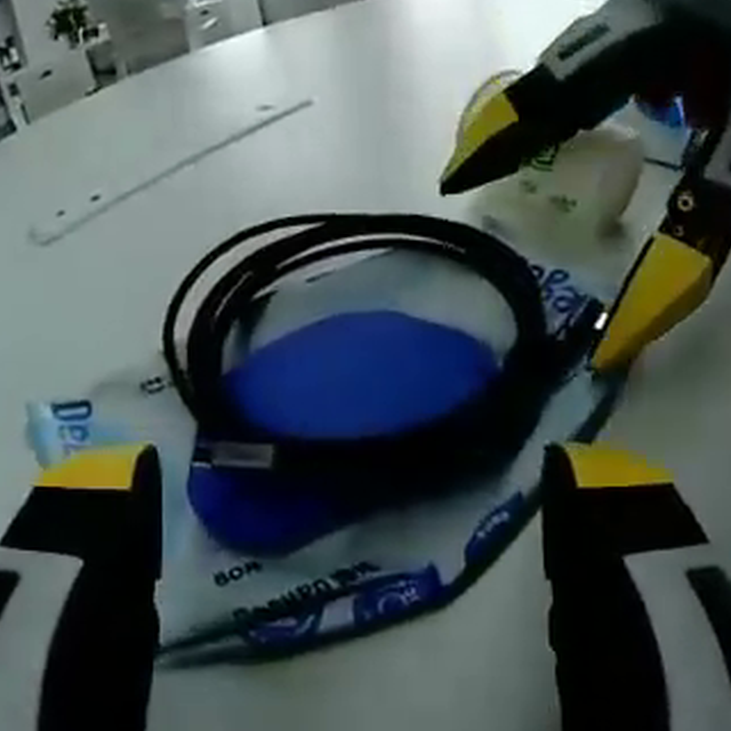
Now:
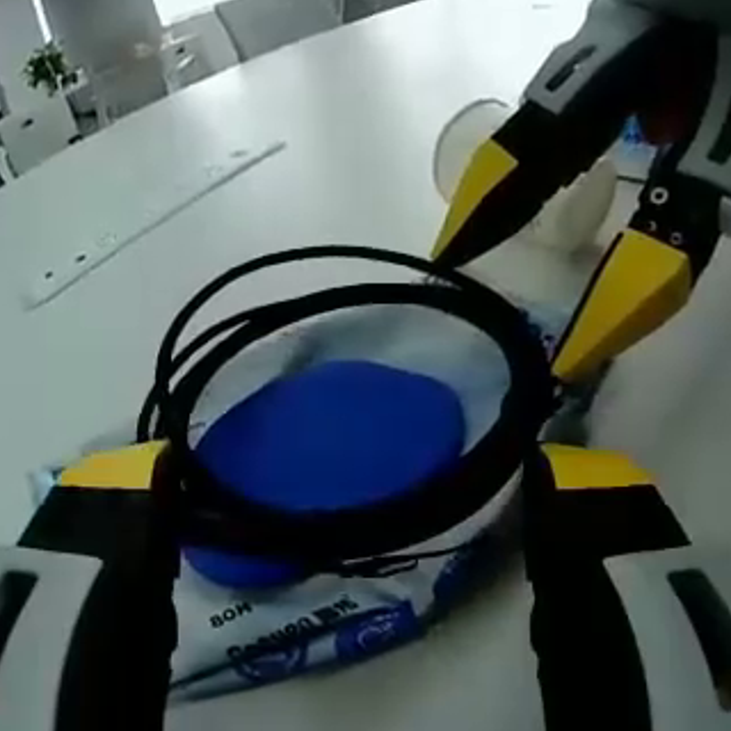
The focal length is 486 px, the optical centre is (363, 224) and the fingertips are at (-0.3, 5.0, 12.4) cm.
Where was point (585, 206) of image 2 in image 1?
[615, 184]
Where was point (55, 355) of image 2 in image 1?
[63, 292]
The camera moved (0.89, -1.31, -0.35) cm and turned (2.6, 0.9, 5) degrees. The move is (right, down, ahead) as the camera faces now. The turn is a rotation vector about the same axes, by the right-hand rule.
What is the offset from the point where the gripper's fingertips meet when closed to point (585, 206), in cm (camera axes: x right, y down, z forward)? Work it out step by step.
Match in image 1: (615, 184)
Lens distortion: too large to triangulate
Depth ≈ 22.7 cm
Right of the camera ≈ 11.3 cm
Down from the camera ≈ -0.9 cm
Offset = (right, down, depth) - fingertips = (11.3, -0.9, 22.7) - (-0.3, 5.0, 12.4) = (11.6, -5.9, 10.3) cm
Between the fingers? no
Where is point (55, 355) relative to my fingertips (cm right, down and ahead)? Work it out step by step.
Match in image 1: (63, 292)
Lens distortion: too large to triangulate
Depth ≈ 26.4 cm
Right of the camera ≈ -20.2 cm
Down from the camera ≈ 8.6 cm
Offset = (right, down, depth) - fingertips = (-20.2, 8.6, 26.4) - (-0.3, 5.0, 12.4) = (-19.9, 3.6, 14.0) cm
Between the fingers? no
